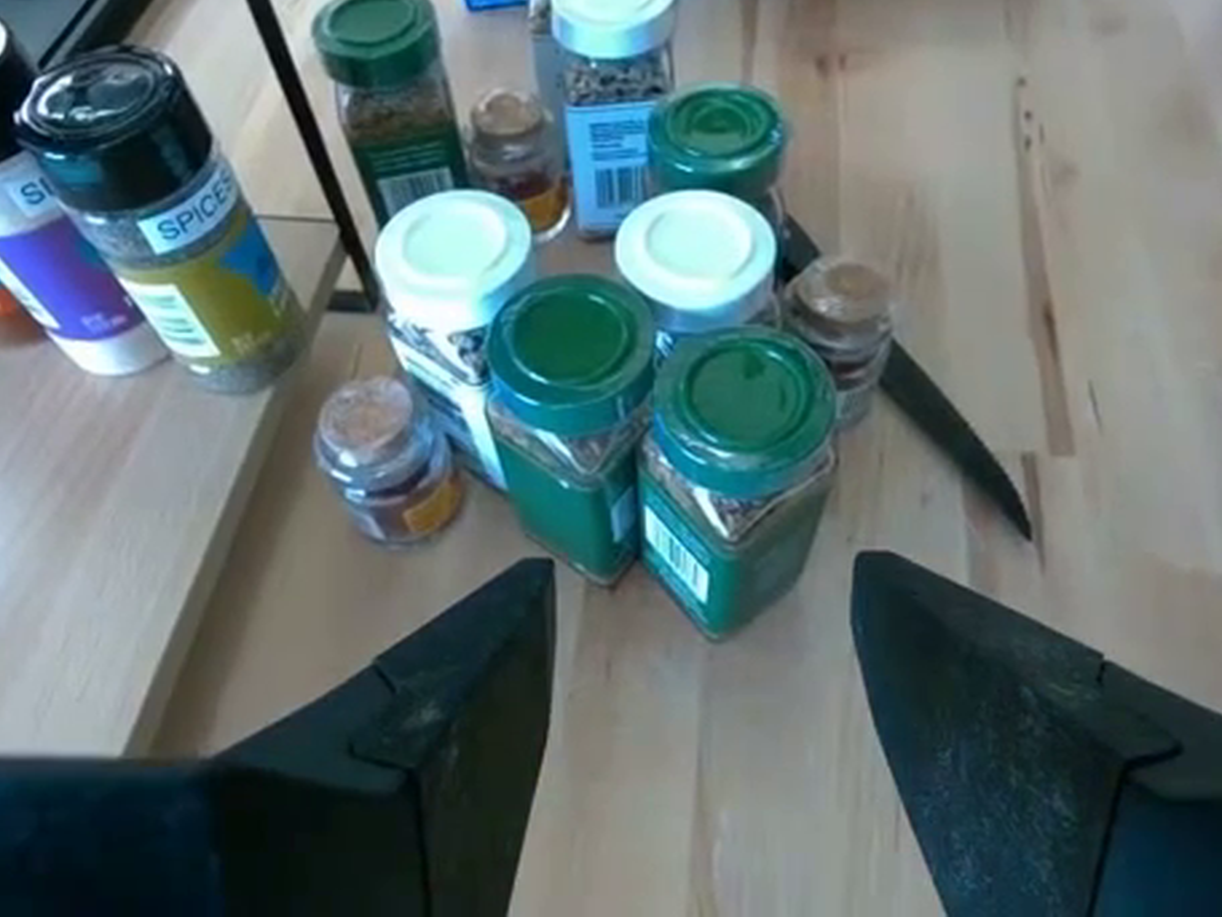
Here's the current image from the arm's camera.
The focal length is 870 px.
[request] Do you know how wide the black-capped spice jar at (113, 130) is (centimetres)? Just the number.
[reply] 4.2
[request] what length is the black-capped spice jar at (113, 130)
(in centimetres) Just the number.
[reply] 10.8
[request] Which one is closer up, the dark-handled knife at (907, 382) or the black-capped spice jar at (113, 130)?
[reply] black-capped spice jar
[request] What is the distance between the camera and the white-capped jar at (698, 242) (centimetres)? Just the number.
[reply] 23.9
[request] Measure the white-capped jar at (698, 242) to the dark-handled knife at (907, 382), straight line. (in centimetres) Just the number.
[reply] 13.3
